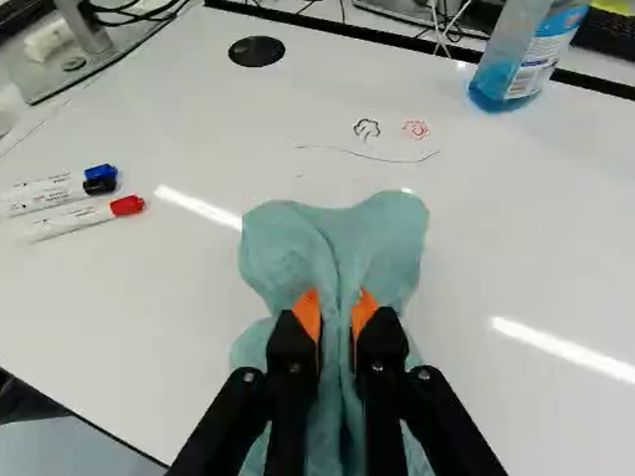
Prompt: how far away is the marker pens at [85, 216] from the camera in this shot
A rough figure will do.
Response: roughly 12 inches

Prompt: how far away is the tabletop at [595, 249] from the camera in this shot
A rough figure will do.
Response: roughly 11 inches

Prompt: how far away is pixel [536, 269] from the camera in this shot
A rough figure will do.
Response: roughly 11 inches

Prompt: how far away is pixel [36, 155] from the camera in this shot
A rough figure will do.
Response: roughly 15 inches

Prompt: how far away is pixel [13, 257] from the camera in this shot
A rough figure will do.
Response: roughly 12 inches

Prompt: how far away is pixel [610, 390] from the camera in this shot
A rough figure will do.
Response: roughly 9 inches

